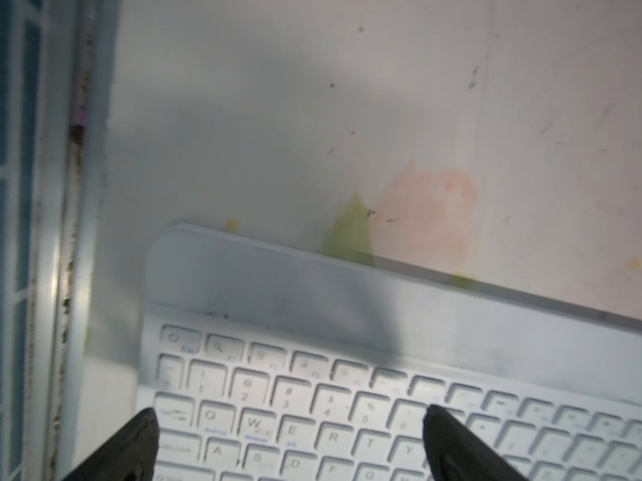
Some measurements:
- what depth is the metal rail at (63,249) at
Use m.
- About 0.135 m
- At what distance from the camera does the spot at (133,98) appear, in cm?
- About 8.1 cm
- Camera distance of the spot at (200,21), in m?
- About 0.080 m
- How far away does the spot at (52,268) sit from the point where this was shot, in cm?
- About 13.5 cm
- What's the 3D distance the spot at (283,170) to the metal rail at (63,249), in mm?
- About 140 mm
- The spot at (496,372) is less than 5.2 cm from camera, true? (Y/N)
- N
